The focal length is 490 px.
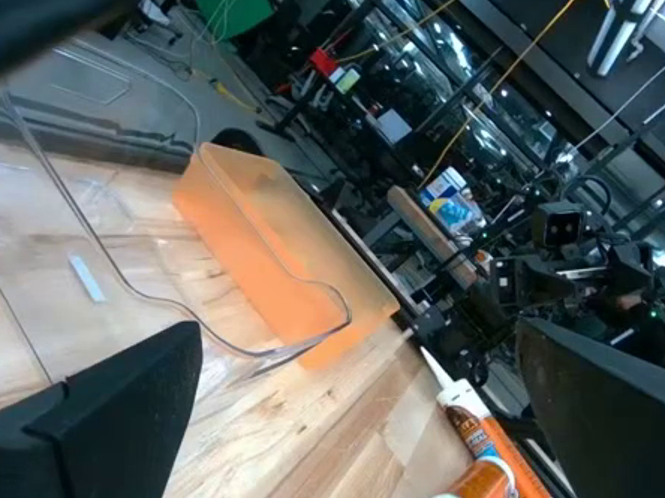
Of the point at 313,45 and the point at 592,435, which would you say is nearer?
the point at 592,435

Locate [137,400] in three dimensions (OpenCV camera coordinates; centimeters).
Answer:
(-3.1, 2.4, 7.6)

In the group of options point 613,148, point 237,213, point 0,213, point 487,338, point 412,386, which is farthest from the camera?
point 613,148

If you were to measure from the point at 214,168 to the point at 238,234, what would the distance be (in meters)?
0.071

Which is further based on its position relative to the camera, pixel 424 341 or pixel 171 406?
pixel 424 341

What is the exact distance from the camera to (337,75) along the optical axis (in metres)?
3.549

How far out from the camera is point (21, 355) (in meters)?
0.257

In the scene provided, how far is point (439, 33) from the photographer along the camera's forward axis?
3422mm

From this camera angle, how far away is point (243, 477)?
1.030 feet

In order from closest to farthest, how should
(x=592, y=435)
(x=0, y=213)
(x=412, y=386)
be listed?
(x=592, y=435) < (x=0, y=213) < (x=412, y=386)

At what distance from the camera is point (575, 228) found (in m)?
0.590

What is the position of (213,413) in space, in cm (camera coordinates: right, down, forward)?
(-8.4, 11.6, 33.5)

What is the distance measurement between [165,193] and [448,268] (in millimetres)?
1611

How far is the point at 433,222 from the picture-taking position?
2.151m

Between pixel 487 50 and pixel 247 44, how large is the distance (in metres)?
1.718

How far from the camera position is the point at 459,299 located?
0.772 meters

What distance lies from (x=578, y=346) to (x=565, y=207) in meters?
0.571

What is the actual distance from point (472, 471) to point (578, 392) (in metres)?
0.480

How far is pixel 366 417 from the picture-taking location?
49.5 centimetres

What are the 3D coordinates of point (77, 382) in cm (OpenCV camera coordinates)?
(-3.9, 2.1, 7.3)

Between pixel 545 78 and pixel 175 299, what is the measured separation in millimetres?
3580

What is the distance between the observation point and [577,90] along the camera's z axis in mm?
3355

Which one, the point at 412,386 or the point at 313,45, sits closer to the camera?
the point at 412,386
